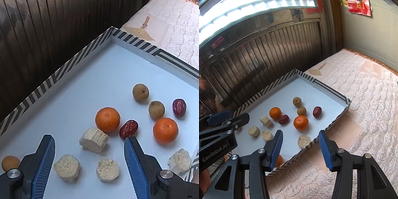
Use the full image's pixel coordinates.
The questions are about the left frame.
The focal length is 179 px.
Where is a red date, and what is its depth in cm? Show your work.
Location: (128, 128)
Endpoints: (120, 138), (136, 122)
Apparent span = √((136 − 120)² + (138 − 122)²) = 23 px
True span ≈ 2.9 cm
Distance from the camera = focal length × true span / apparent span = 179 × 2.9 / 23 = 22.6 cm
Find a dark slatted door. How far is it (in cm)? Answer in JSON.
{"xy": [4, 24], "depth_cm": 24.6}
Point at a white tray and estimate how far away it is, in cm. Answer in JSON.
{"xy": [119, 59], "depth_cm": 30.7}
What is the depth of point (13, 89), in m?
0.332
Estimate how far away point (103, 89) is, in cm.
27.2
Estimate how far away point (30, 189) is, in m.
0.069
